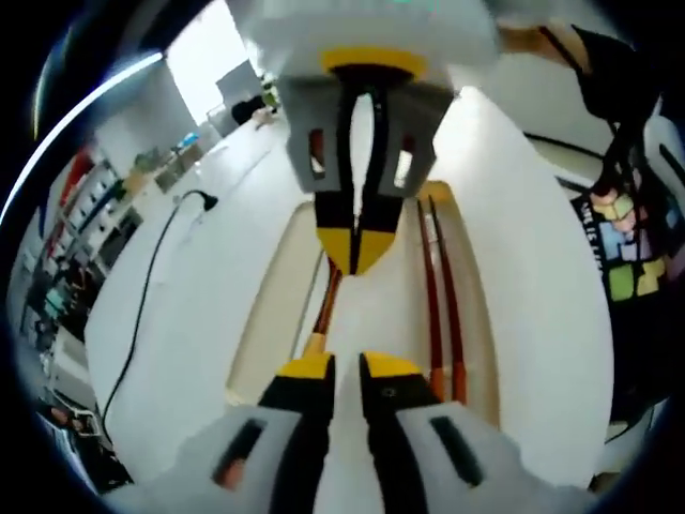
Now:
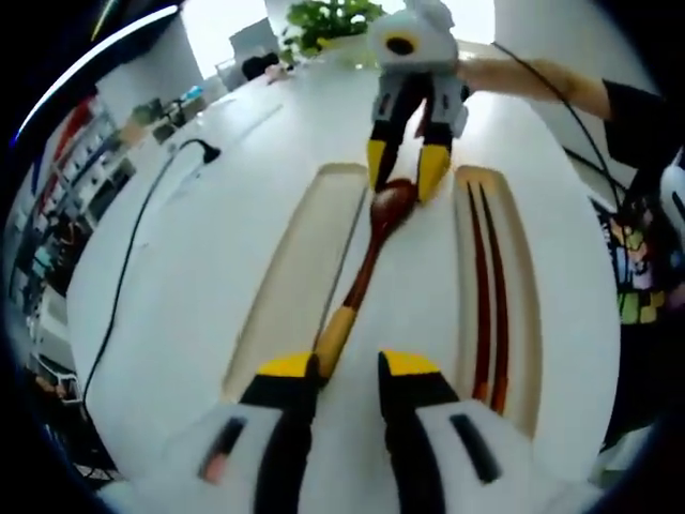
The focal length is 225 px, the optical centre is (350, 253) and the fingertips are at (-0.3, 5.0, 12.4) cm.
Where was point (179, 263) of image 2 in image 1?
[190, 296]
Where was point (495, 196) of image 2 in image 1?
[442, 205]
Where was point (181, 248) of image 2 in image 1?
[191, 284]
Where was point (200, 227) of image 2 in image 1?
[206, 265]
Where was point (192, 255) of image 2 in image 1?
[200, 288]
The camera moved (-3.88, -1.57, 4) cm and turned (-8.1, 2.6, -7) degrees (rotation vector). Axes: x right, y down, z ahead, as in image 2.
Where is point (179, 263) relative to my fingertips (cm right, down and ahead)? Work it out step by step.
Same point in image 1: (190, 296)
Lens distortion: too large to triangulate
Depth by eye ≈ 19.2 cm
Right of the camera ≈ -18.6 cm
Down from the camera ≈ 1.1 cm
Offset = (right, down, depth) - fingertips = (-18.6, 1.1, 19.2) - (-0.3, 5.0, 12.4) = (-18.3, -3.9, 6.8) cm
Would closing now pinch that exact spot? no
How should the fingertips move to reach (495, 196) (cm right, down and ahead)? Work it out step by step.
Same point in image 1: (442, 205)
Lens distortion: too large to triangulate
Depth by eye ≈ 18.0 cm
Right of the camera ≈ 14.1 cm
Down from the camera ≈ -5.5 cm
Offset = (right, down, depth) - fingertips = (14.1, -5.5, 18.0) - (-0.3, 5.0, 12.4) = (14.4, -10.5, 5.6) cm
Would closing now pinch that exact spot? no
